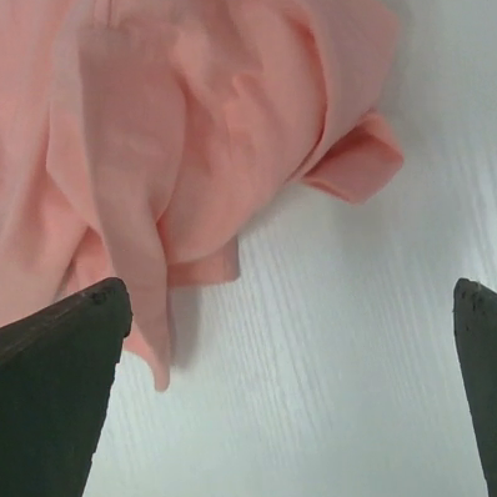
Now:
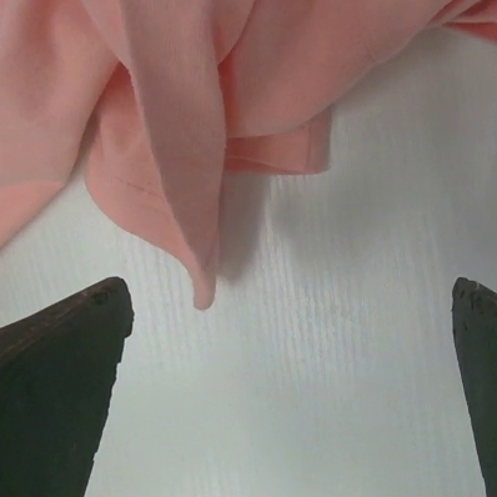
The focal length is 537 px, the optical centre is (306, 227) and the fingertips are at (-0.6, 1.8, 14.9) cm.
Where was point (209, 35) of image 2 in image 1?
[148, 207]
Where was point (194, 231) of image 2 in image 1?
[149, 332]
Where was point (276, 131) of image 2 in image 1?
[201, 256]
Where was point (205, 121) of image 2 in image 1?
[152, 262]
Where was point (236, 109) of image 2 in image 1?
[171, 247]
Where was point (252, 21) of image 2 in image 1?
[175, 196]
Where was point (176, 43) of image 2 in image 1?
[127, 213]
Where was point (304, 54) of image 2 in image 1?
[211, 209]
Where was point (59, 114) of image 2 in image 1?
[47, 265]
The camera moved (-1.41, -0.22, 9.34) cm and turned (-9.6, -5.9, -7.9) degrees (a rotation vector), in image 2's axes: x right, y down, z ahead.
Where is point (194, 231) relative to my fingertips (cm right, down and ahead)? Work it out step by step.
Same point in image 1: (149, 332)
Lens distortion: small, but the point shifts too little to triangulate reliably
Depth ~ 18.4 cm
Right of the camera = (x - centre x) * depth / focal length = (194 - 306) * 18.4 / 537 = -3.8 cm
Down from the camera = (y - centre y) * depth / focal length = (231 - 227) * 18.4 / 537 = 0.1 cm
Offset = (right, down, depth) - fingertips = (-3.8, 0.1, 18.4) - (-0.6, 1.8, 14.9) = (-3.2, -1.7, 3.5) cm
Would the fingertips close on that exact spot? no
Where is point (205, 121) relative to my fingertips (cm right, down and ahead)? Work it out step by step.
Same point in image 1: (152, 262)
Lens distortion: small
Without the rotation = (152, 262) rotated by (9.6, 5.9, 7.9) degrees = (212, 155)
Shift in y = 155 - 121 = 34 px
Pixels from centre = 155 - 227 = -72 px
Depth = (focal length * move down - pixels from centre * move ahead) / shift = (537 * (-0.22) - (-72) * 9.34) / 34 = (-118.14 - (-672.48)) / 34 = 554.34 / 34 = 16.3 cm
Right of the camera = (x - centre x) * depth / focal length = (205 - 306) * 16.3 / 537 = -3.1 cm
Down from the camera = (y - centre y) * depth / focal length = (121 - 227) * 16.3 / 537 = -3.2 cm
Offset = (right, down, depth) - fingertips = (-3.1, -3.2, 16.3) - (-0.6, 1.8, 14.9) = (-2.5, -5.0, 1.4) cm
Would the fingertips close on that exact spot? no
